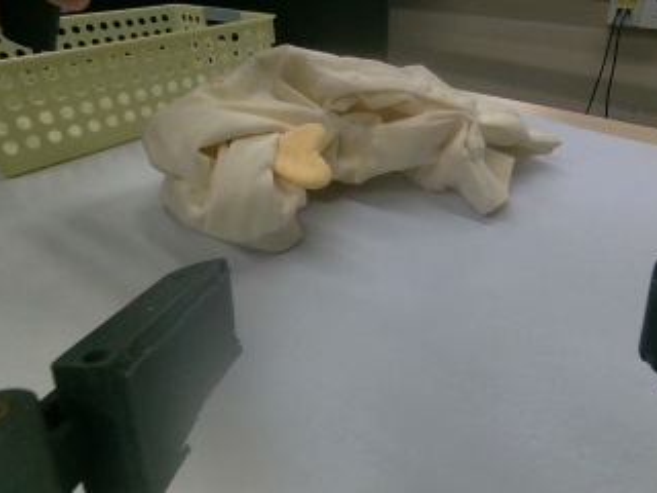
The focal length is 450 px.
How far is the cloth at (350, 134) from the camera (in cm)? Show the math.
Real size ~ 23.9 cm
Edge pixels: (159, 170), (508, 106)
Apparent size = sqrt((508 - 159)**2 + (170 - 106)**2) = 355 px
Distance = focal length * real size / apparent size = 450 * 23.9 / 355 = 30.3 cm
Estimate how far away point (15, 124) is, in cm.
32.6
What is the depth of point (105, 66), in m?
0.360
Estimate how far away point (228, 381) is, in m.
0.187
